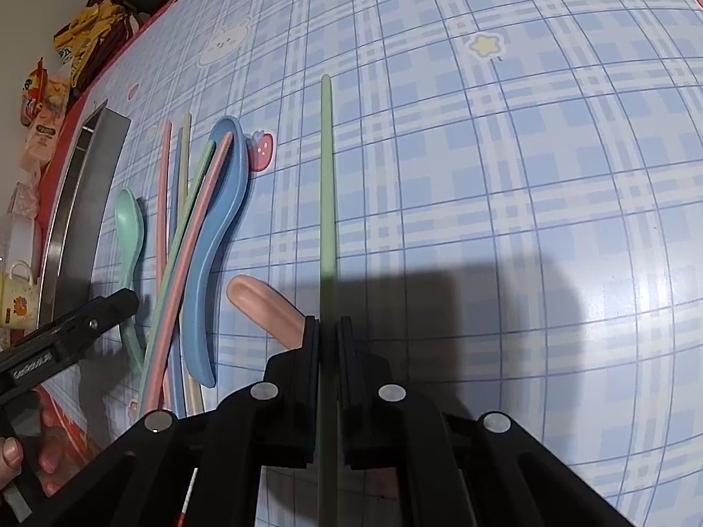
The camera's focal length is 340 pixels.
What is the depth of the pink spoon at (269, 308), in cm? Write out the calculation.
Physical size ≈ 1.7 cm
Endpoints: (256, 324), (281, 294)
Apparent size = √((281 − 256)² + (324 − 294)²) = 39 px
Distance = focal length × physical size ÷ apparent size = 340 × 1.7 ÷ 39 = 14.8 cm
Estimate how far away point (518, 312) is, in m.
0.101
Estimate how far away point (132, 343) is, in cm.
20.0
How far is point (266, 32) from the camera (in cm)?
22.4
